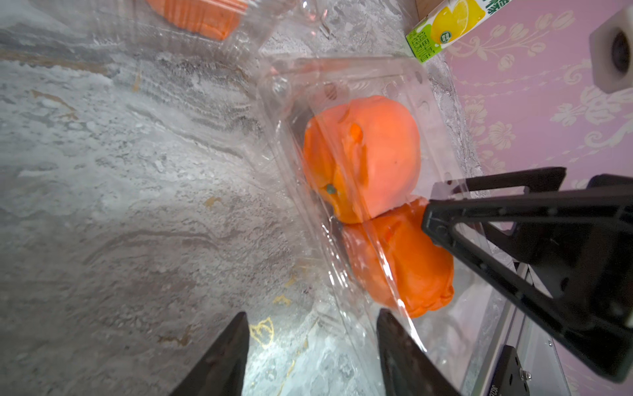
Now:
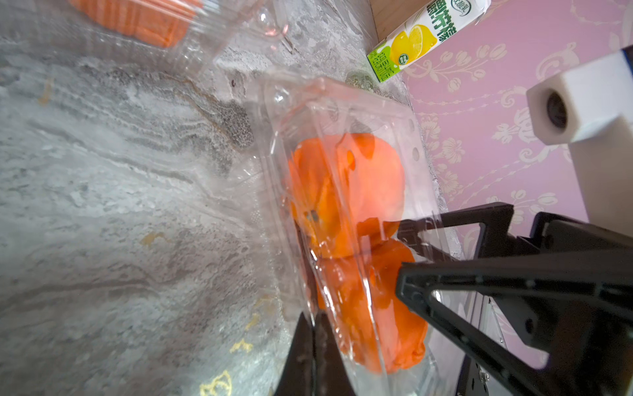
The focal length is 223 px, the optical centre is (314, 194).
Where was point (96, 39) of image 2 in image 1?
[170, 37]
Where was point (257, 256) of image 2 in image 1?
[295, 225]
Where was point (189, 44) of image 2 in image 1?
[240, 36]
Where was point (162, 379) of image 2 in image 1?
[221, 314]
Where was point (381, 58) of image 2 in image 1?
[421, 37]
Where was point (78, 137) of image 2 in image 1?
[159, 117]
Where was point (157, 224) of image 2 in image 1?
[216, 190]
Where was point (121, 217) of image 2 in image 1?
[189, 183]
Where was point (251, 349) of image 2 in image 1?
[290, 304]
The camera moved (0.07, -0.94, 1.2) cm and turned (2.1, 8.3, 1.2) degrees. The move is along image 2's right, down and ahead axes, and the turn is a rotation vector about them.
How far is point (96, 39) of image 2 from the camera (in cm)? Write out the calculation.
Match in image 1: (170, 37)
Lens distortion: small, but non-square pixels can throw off triangulation
Depth by eye ~ 10.6 cm
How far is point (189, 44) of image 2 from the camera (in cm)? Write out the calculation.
Match in image 1: (240, 36)
Lens distortion: small, but non-square pixels can throw off triangulation
Depth by eye ~ 13.9 cm
